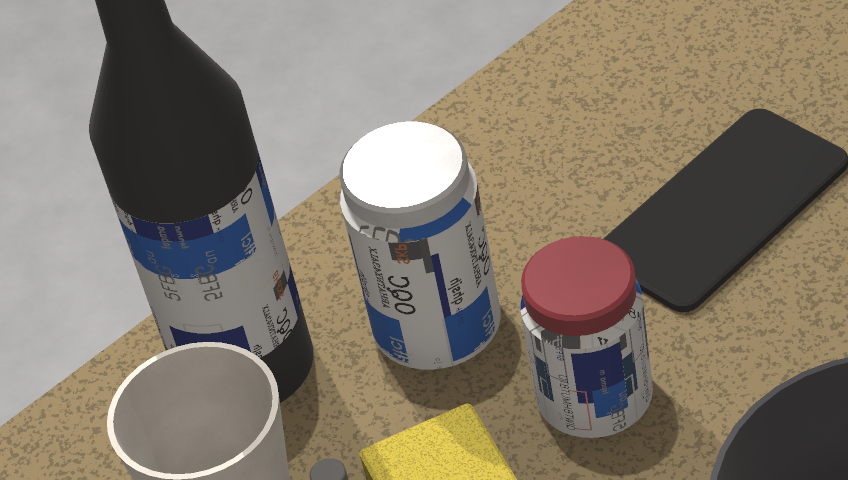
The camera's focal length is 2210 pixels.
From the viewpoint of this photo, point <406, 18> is 8 feet away.
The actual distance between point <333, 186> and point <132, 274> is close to 3 feet.
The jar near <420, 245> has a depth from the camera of 4 feet.
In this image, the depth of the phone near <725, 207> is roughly 4 feet.
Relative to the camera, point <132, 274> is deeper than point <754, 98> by 3 feet.
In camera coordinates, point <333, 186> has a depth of 4 feet.
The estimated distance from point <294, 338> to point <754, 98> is 1 foot.
